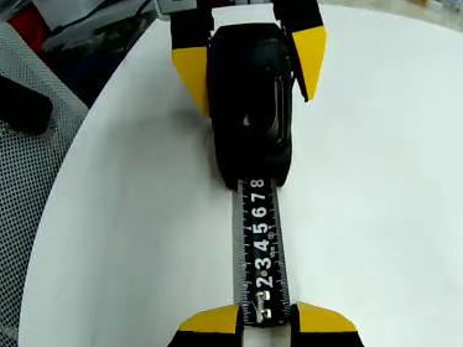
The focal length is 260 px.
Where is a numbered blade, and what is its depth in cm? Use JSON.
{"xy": [260, 249], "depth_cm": 13.5}
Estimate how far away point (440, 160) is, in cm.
17.6
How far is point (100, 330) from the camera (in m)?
0.112
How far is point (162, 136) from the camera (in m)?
0.199
